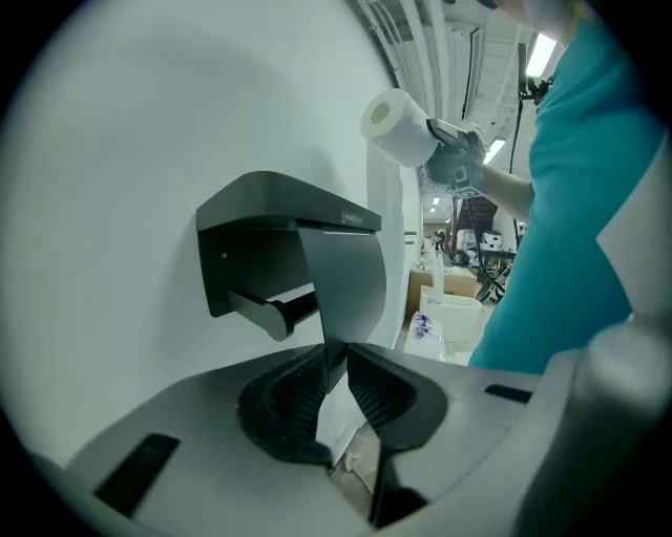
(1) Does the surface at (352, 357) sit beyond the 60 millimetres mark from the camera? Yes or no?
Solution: yes
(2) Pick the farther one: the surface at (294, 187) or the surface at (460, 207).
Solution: The surface at (460, 207) sits farther back.
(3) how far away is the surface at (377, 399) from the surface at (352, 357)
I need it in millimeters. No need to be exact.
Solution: That's roughly 31 millimetres.
